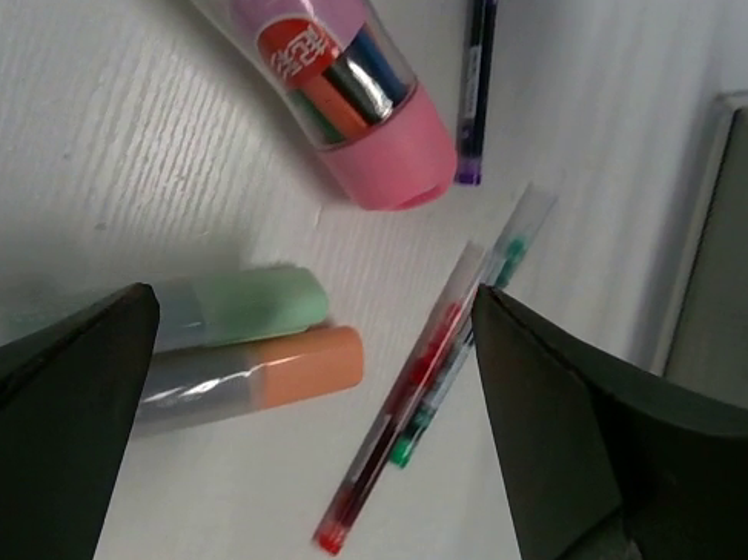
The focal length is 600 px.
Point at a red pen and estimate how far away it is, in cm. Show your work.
Pixel: (455, 299)
Edges: (324, 550), (483, 249)
Size in pixels = √((483 − 324)² + (550 − 249)²) = 340 px
Physical size ≈ 14.2 cm
Distance = focal length × physical size ÷ size in pixels = 600 × 14.2 ÷ 340 = 25.1 cm
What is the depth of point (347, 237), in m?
0.235
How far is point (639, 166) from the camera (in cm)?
32.6
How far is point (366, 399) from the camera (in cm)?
24.6
